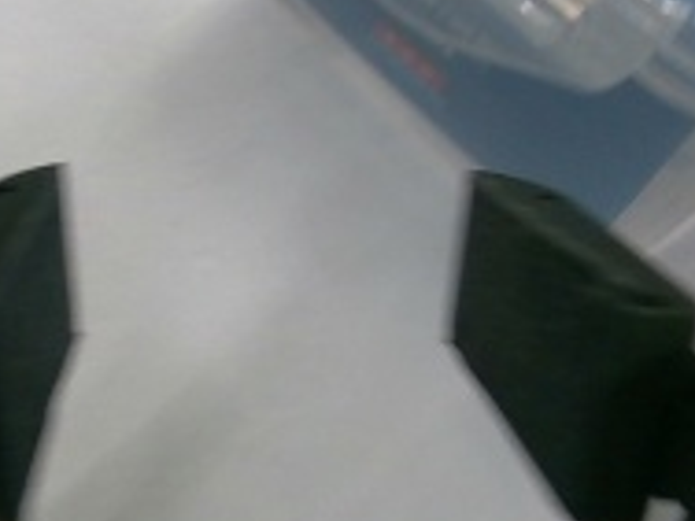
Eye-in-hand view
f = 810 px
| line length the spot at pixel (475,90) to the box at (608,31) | 0.043 m |
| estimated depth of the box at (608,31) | 0.116 m |
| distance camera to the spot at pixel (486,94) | 0.155 m |
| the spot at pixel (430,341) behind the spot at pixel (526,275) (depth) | 0.060 m |
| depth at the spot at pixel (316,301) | 0.156 m |
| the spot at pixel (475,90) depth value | 0.157 m |
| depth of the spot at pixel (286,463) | 0.141 m |
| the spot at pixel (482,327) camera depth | 0.106 m |
